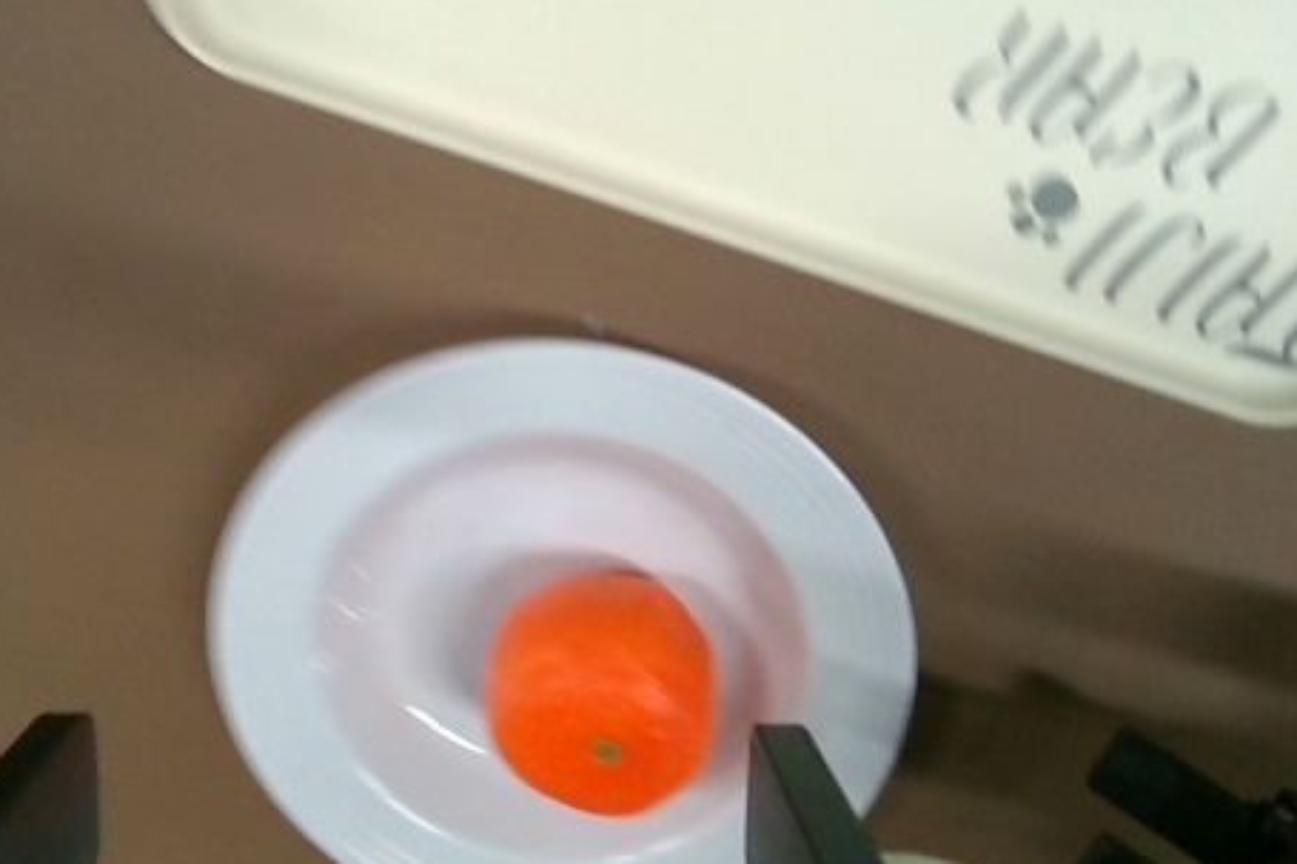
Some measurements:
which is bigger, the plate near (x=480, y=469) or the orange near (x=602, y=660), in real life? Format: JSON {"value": "plate"}
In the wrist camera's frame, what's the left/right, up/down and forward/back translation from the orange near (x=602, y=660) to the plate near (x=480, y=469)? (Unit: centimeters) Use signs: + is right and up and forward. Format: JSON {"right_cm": -4, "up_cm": 5, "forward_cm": 3}
